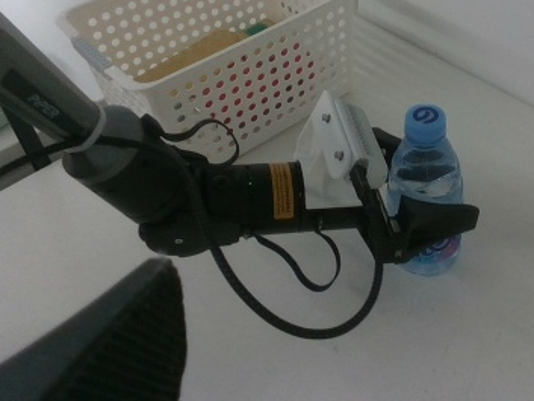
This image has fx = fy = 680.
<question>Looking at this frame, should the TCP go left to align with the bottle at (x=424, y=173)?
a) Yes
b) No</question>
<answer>b)</answer>
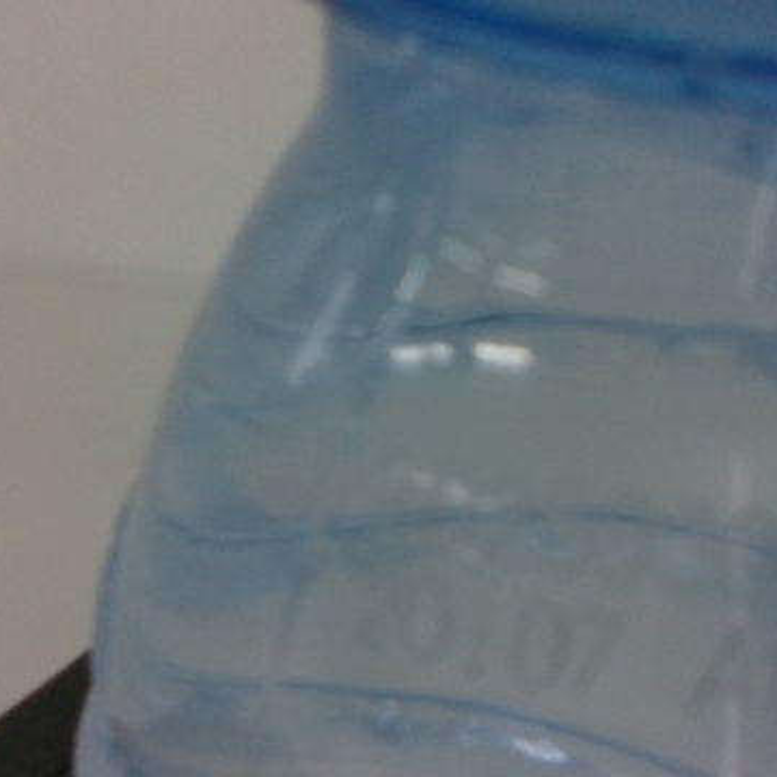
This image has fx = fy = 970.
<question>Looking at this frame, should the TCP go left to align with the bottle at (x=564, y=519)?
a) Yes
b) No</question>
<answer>b)</answer>
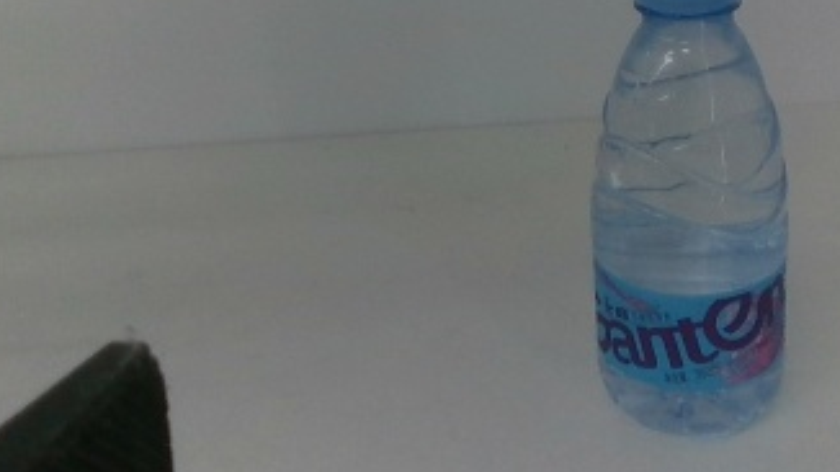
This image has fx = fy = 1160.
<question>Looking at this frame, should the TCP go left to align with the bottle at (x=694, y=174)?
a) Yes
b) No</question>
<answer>b)</answer>
